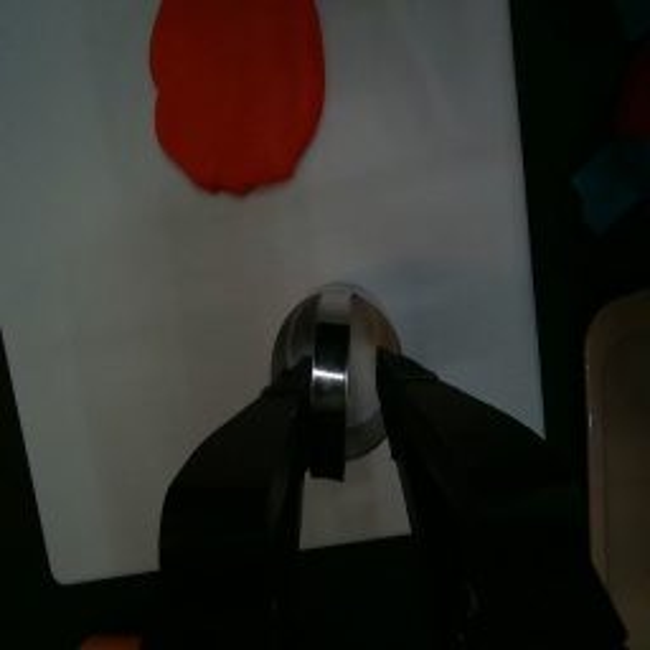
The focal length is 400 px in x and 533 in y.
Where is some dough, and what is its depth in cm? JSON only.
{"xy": [234, 97], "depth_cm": 18.3}
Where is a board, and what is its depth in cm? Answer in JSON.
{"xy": [102, 305], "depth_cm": 20.5}
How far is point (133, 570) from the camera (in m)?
0.22
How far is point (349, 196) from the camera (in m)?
0.19
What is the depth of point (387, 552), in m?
0.21
